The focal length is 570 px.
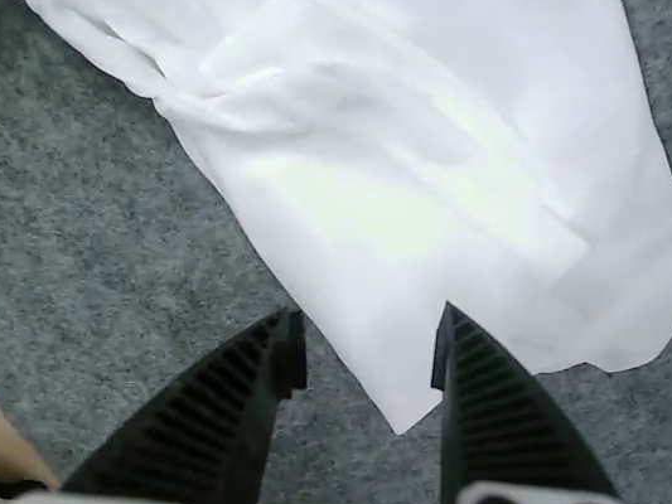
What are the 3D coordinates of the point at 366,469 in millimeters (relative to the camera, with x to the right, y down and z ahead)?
(13, 95, 252)

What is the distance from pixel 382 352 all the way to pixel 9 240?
0.14 metres

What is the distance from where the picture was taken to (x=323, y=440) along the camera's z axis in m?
0.24

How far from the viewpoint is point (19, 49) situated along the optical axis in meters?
0.18

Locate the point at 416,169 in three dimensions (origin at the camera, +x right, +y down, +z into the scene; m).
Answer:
(0.027, -0.027, 0.189)

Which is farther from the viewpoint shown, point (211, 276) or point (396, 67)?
point (211, 276)

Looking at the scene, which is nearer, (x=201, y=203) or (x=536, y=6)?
(x=536, y=6)

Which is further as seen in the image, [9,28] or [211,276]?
[211,276]

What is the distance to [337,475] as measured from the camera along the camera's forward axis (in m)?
0.25

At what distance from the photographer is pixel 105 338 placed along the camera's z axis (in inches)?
8.85

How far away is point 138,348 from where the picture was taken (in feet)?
0.74

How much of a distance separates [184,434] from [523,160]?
5.47 inches

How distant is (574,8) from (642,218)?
0.07 meters

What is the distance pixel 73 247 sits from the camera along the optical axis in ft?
0.68

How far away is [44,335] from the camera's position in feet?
0.74

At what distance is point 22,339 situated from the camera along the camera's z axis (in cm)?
22.7

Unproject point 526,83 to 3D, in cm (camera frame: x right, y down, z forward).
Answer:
(5.8, -5.1, 17.5)

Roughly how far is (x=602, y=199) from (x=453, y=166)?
5.1 centimetres

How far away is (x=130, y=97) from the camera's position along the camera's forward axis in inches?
7.19

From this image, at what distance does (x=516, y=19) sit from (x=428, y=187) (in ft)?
0.18

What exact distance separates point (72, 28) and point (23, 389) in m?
0.15
